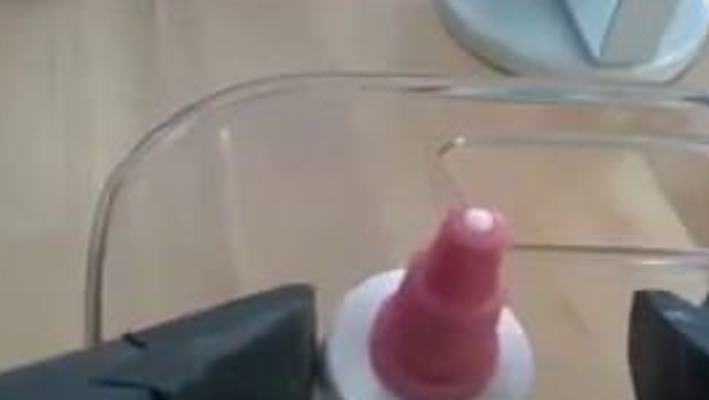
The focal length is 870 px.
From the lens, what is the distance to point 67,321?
22.5 centimetres

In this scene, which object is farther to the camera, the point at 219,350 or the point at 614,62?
the point at 614,62

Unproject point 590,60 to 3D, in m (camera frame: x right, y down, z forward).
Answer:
(0.081, -0.048, 0.292)

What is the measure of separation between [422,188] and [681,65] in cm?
11.1

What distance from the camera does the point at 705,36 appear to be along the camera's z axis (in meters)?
0.31

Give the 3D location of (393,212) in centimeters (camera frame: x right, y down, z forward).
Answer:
(1.2, 0.3, 25.5)

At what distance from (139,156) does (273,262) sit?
55 mm

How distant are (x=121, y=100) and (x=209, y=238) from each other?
0.07 meters

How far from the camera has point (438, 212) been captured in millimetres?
256

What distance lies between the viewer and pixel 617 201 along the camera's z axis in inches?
10.35

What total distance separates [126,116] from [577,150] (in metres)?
0.14

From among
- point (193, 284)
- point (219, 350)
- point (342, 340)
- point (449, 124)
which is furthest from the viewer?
point (449, 124)

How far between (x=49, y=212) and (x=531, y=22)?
0.17 m

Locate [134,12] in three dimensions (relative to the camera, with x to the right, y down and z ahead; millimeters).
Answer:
(-78, -67, 310)

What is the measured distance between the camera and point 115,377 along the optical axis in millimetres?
67

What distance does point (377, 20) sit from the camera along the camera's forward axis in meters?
0.32

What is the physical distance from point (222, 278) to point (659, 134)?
5.97 inches

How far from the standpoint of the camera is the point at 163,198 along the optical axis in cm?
25.3

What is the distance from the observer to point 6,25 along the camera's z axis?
30.2cm

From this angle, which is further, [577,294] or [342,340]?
[577,294]

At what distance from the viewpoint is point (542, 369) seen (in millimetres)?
222

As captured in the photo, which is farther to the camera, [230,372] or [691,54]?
[691,54]

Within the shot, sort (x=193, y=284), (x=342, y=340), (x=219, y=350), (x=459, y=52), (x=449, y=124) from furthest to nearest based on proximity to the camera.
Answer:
(x=459, y=52)
(x=449, y=124)
(x=193, y=284)
(x=342, y=340)
(x=219, y=350)
